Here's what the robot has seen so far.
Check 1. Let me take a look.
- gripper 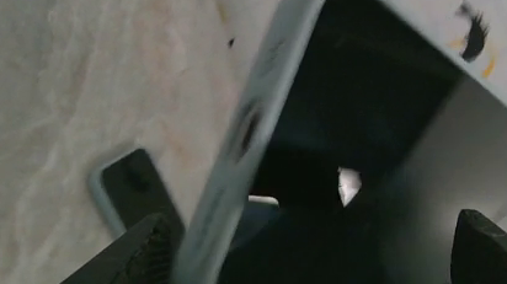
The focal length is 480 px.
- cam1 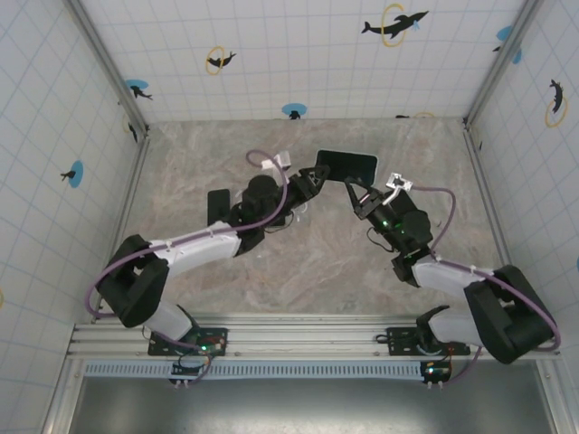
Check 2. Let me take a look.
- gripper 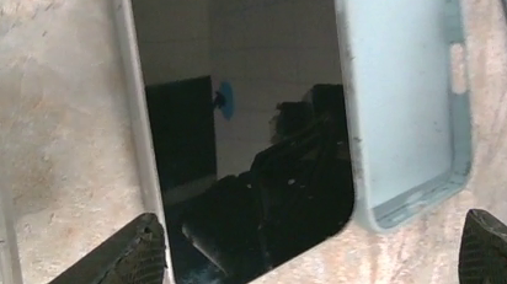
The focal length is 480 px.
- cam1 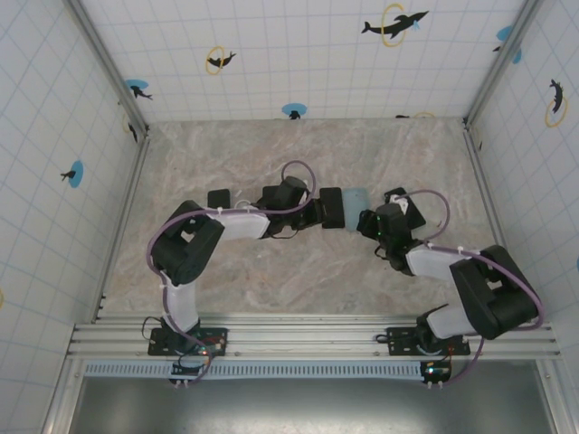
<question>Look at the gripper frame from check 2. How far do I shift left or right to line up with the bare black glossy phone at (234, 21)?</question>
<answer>left: 2.1 cm</answer>
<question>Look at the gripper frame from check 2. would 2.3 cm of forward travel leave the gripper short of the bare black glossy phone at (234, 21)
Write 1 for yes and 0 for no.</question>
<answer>1</answer>
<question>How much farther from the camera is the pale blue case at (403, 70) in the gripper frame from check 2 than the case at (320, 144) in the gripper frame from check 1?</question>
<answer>10.3 cm</answer>
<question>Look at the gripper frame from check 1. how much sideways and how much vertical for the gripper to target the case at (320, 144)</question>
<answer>right: 0.1 cm, up: 2.0 cm</answer>
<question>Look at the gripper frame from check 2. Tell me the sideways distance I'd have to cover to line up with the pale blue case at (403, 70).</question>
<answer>right: 3.7 cm</answer>
